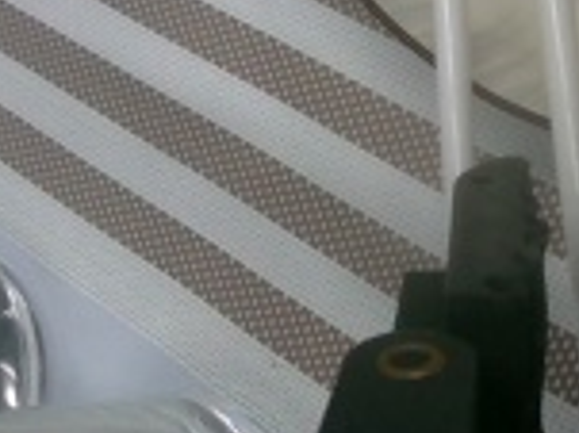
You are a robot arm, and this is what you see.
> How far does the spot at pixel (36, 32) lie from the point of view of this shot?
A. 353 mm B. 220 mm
B. 220 mm
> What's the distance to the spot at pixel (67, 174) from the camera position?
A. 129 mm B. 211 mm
B. 211 mm
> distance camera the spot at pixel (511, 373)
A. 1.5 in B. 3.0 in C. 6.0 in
B. 3.0 in
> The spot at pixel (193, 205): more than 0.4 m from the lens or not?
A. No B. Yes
A. No
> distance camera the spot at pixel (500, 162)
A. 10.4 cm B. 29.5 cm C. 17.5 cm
A. 10.4 cm
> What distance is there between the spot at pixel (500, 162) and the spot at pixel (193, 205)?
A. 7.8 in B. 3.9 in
B. 3.9 in
